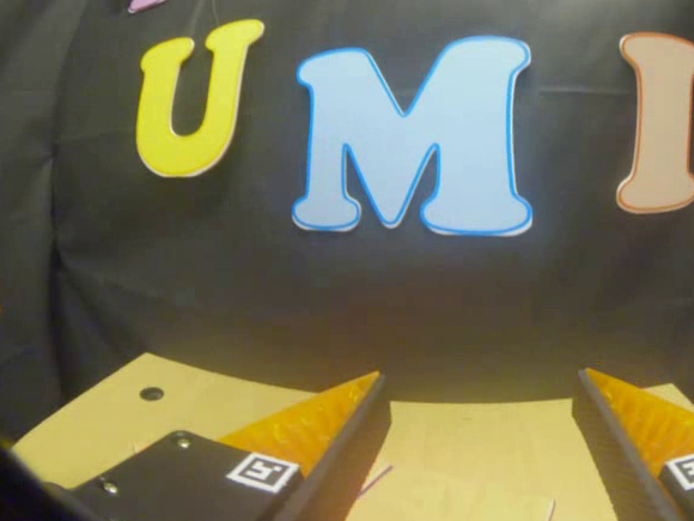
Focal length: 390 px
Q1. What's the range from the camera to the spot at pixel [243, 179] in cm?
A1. 68.9

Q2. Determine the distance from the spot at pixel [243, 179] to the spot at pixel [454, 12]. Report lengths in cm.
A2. 51.0

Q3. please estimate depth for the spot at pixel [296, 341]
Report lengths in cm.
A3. 72.3

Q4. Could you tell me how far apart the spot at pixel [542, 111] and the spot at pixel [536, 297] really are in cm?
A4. 33.7

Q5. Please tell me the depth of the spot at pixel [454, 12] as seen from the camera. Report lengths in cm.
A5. 52.7

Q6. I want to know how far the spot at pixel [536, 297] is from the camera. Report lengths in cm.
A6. 55.3

